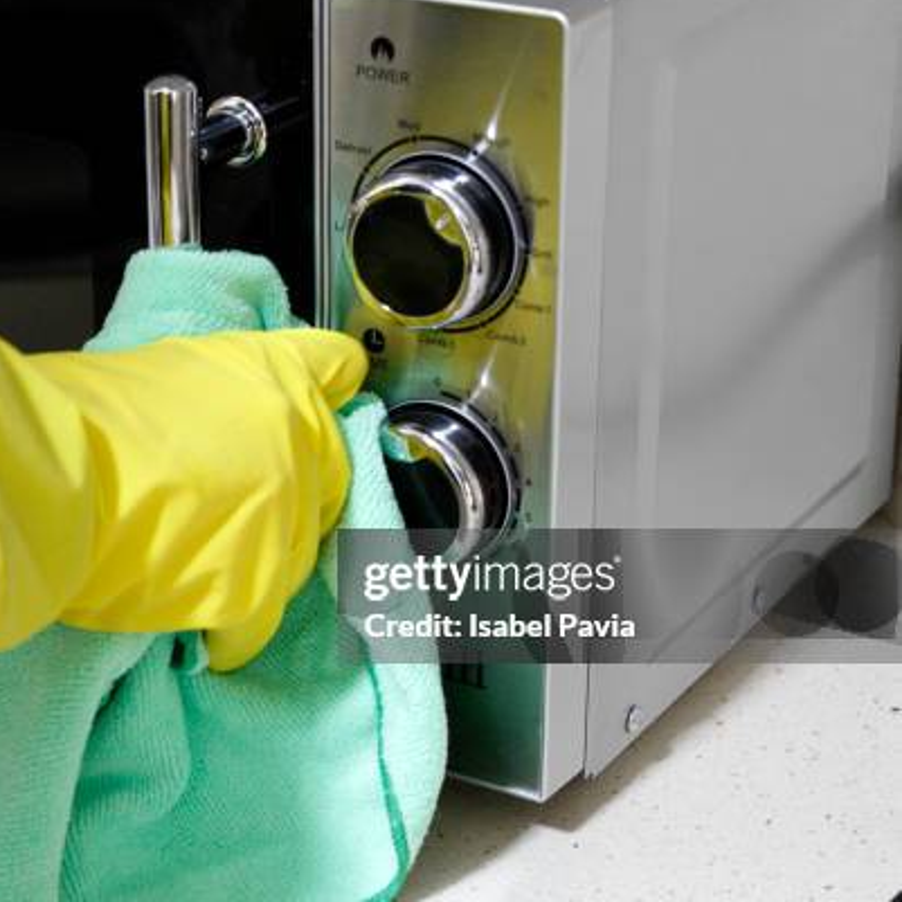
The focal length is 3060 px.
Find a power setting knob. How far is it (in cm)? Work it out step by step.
Position in the image: (437, 239)
Edge pixels: (392, 163), (484, 320)
Size in pixels = √((484 − 392)² + (320 − 163)²) = 182 px
Actual size ≈ 5.4 cm
Distance = focal length × actual size ÷ size in pixels = 3060 × 5.4 ÷ 182 = 90.8 cm
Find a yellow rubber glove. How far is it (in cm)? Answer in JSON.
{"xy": [127, 471], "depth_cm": 82.6}
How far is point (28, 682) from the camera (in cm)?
86.8
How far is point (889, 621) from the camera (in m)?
1.092
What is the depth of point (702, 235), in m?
0.944
